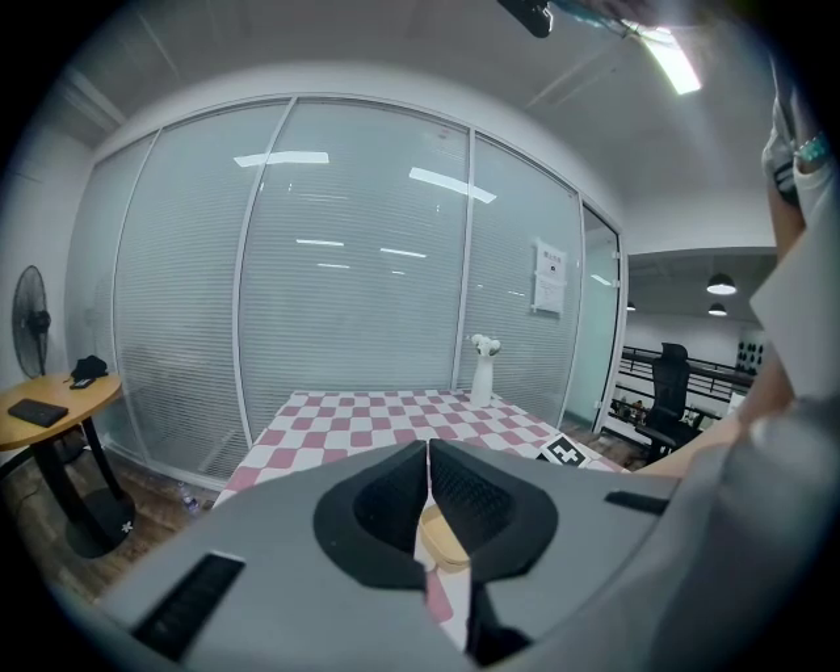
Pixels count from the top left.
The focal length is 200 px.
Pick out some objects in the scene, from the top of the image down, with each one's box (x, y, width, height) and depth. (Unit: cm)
- white paper notice: [533, 240, 33, 74]; 117.7 cm
- white vase: [470, 354, 24, 54]; 83.0 cm

